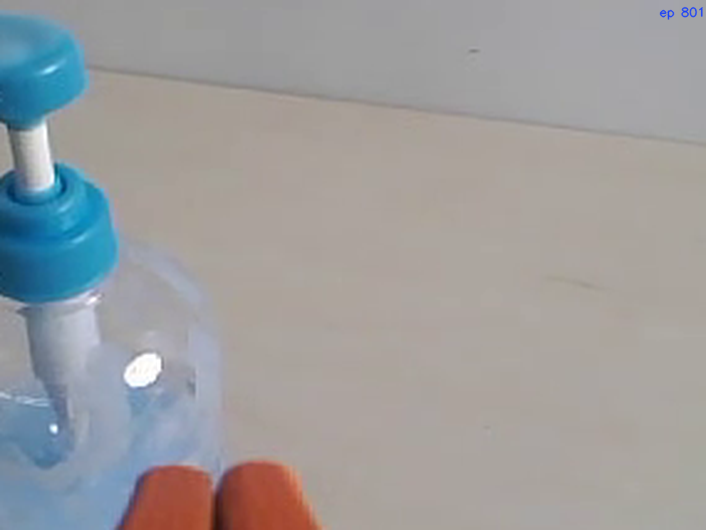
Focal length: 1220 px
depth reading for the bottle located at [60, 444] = 32 centimeters
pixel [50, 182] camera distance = 30 centimeters
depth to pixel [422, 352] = 58 centimeters
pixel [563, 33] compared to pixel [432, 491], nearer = Pixel [432, 491]
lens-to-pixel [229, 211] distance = 66 centimeters
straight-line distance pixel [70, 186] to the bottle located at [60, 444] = 7 centimeters
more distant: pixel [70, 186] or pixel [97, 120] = Pixel [97, 120]
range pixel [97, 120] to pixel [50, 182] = 45 centimeters
